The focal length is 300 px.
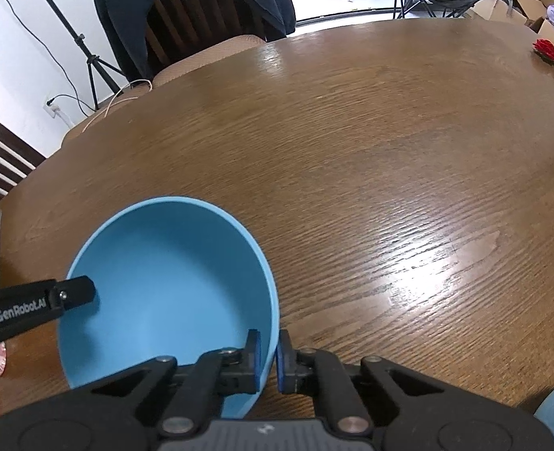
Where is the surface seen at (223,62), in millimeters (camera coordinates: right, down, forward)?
(-69, -220, 353)

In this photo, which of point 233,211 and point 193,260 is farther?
point 233,211

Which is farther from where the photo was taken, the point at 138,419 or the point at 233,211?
the point at 233,211

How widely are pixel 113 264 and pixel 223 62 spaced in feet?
1.017

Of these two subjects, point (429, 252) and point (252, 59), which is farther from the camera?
point (252, 59)

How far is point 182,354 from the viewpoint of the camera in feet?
0.522

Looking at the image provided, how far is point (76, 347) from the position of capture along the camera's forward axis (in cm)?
13.4

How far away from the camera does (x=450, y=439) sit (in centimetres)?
4.2

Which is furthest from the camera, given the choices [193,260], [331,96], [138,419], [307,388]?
[331,96]

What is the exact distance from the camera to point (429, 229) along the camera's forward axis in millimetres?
223

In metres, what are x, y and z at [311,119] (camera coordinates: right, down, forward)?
(0.035, -0.106, 0.284)

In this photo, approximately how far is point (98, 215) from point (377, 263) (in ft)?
0.901

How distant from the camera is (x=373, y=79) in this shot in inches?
11.86

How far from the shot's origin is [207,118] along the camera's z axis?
307mm

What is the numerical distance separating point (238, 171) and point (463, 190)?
0.676 ft

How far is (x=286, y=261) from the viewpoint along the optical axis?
0.748ft

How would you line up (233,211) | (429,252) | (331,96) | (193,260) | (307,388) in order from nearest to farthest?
1. (307,388)
2. (193,260)
3. (429,252)
4. (233,211)
5. (331,96)

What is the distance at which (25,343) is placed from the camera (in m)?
0.230

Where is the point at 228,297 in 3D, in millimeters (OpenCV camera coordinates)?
(-27, 39, 161)

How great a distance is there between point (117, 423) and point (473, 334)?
234 mm

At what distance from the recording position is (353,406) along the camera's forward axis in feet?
0.195

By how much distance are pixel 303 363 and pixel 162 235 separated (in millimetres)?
106

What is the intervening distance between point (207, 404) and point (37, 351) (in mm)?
307
